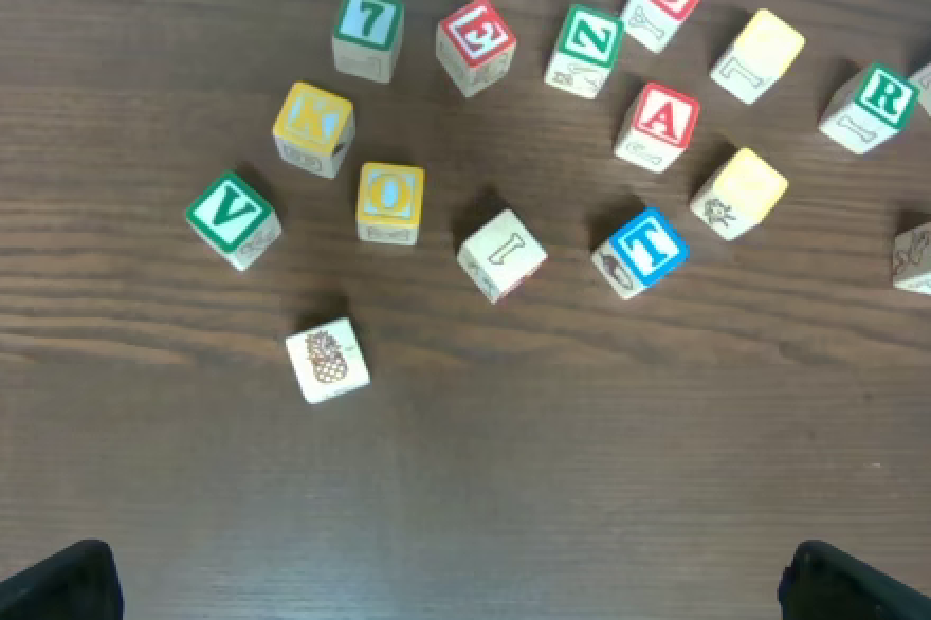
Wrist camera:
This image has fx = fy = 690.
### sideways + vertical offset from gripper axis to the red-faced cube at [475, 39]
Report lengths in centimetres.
right 1.5, up 5.6

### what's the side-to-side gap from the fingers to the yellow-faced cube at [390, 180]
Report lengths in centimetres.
left 2.6

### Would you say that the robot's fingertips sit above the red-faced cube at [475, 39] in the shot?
No

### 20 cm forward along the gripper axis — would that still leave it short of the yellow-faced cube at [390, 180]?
Yes

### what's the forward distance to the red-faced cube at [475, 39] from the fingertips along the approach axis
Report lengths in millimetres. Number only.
303

